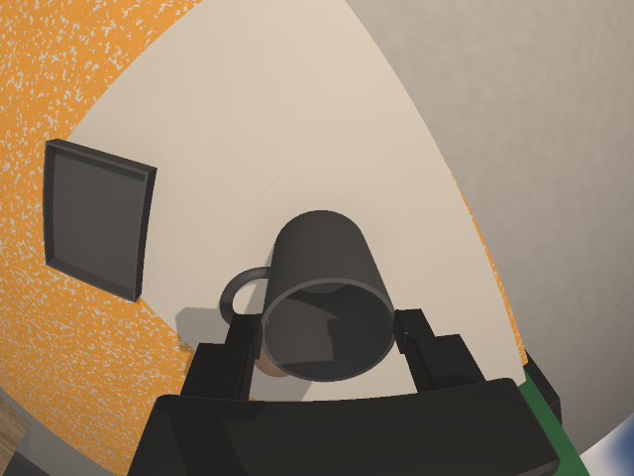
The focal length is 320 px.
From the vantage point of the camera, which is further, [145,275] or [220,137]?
[145,275]

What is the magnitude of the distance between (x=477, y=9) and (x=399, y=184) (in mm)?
855

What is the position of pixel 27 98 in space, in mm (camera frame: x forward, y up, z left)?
(210, 144, 299)

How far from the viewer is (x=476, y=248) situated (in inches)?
11.73

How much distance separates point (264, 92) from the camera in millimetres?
233

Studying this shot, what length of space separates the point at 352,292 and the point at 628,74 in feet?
4.907

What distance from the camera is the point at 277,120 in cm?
24.3

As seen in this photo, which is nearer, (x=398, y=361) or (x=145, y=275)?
(x=145, y=275)

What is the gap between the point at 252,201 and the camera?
0.270 metres

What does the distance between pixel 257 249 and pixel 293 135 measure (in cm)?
10.8

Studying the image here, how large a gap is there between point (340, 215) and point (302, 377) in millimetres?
136

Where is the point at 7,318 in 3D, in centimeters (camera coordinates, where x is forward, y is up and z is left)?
(32.1, -12.7, 48.7)

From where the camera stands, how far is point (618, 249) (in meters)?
1.054

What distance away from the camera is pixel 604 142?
849 mm

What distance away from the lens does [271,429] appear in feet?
0.249

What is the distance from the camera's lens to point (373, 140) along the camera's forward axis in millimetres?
252
